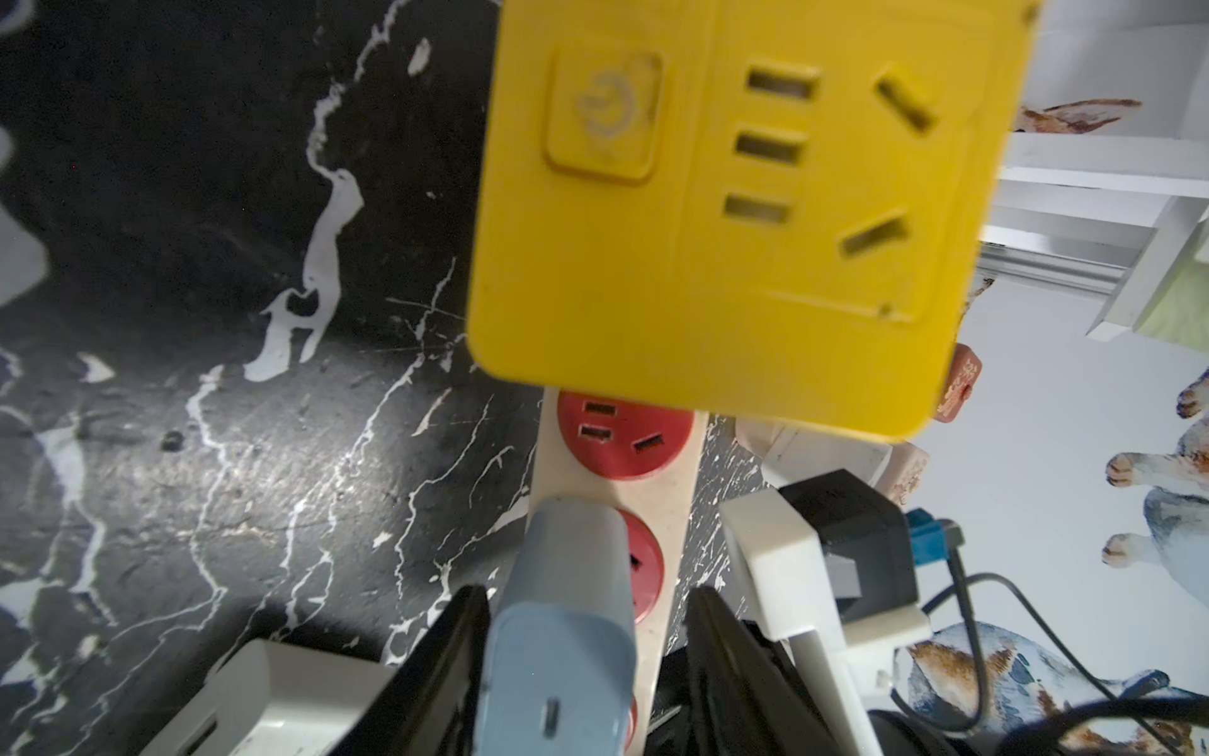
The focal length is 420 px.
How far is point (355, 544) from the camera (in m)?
0.139
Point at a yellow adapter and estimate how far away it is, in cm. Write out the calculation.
Location: (718, 197)
Endpoints: (483, 161), (984, 223)
Size in the image = √((984 − 483)² + (223 − 161)²) = 505 px
Real size ≈ 6.2 cm
Distance = focal length × real size ÷ size in the image = 420 × 6.2 ÷ 505 = 5.2 cm
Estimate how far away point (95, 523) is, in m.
0.095
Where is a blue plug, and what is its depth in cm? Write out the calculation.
Location: (557, 654)
Endpoints: (490, 622), (635, 639)
Size in the image = √((635 − 490)² + (639 − 622)²) = 146 px
Real size ≈ 2.5 cm
Distance = focal length × real size ÷ size in the image = 420 × 2.5 ÷ 146 = 7.2 cm
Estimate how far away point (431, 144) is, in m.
0.111
